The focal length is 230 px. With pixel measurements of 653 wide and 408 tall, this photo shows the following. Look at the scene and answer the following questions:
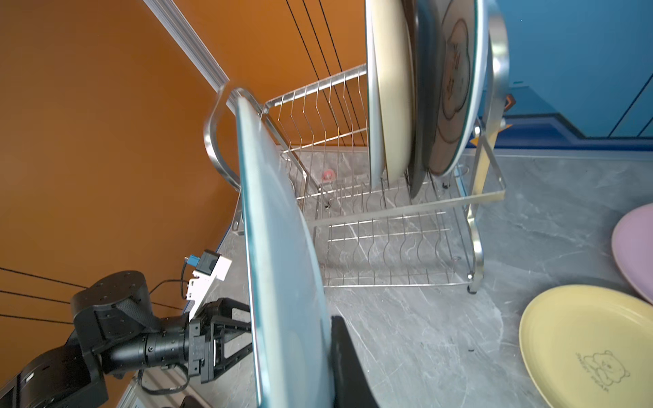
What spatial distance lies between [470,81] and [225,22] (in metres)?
0.639

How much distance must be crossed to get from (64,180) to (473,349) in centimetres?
85.9

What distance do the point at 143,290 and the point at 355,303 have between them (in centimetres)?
38.7

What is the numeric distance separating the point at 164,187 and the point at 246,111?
2.224 feet

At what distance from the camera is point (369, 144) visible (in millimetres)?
196

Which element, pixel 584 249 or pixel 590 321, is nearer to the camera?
pixel 590 321

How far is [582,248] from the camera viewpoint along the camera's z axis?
1.324 ft

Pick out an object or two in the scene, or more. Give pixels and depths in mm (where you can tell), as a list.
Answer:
- pale yellow plate (582, 346): 346 mm
- pink plate (636, 254)
- black plate (420, 105): 169 mm
- dish rack (388, 230): 558 mm
- red-lettered white plate (282, 275)
- bear-printed plate (456, 88): 178 mm

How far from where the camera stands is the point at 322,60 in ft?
1.856

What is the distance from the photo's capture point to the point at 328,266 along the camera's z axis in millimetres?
574

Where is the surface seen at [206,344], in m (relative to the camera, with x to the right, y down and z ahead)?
(-0.138, 0.170, 0.282)

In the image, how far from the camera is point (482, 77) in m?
0.155

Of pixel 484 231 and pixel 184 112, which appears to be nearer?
pixel 484 231

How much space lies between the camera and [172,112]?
0.650 metres

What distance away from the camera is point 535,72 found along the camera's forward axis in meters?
0.423

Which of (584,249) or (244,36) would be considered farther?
(244,36)

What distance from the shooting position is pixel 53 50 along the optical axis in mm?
455

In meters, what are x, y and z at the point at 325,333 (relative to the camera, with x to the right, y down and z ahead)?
(0.003, 0.052, 0.094)
